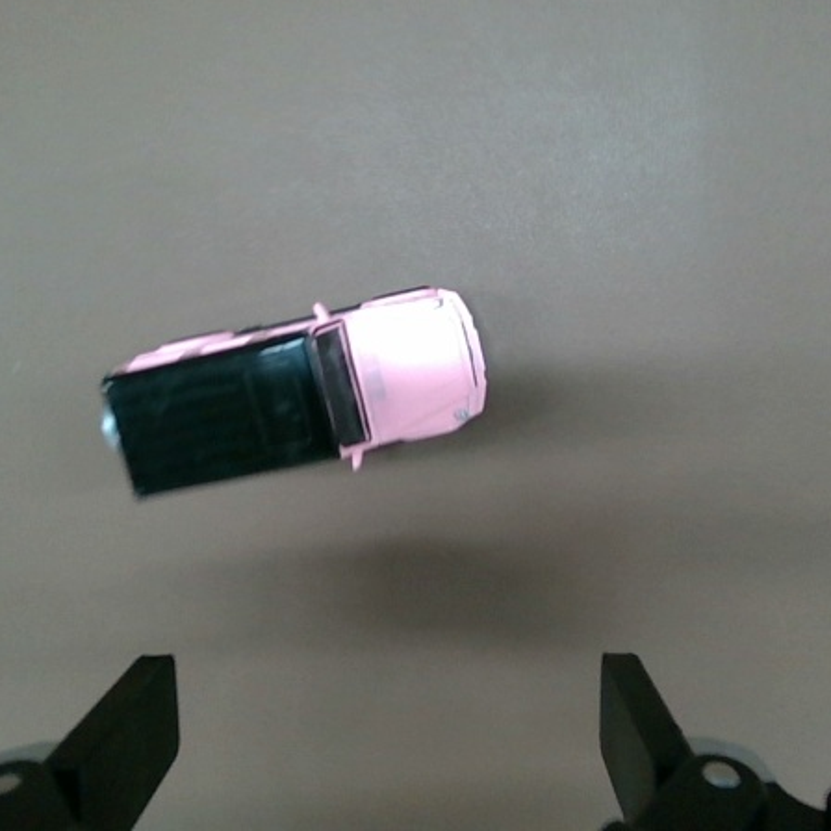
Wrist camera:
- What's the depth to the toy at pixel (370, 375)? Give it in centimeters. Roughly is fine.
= 24
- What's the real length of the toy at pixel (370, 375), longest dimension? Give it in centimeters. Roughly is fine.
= 13
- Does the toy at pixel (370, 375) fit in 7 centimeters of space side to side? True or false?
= true
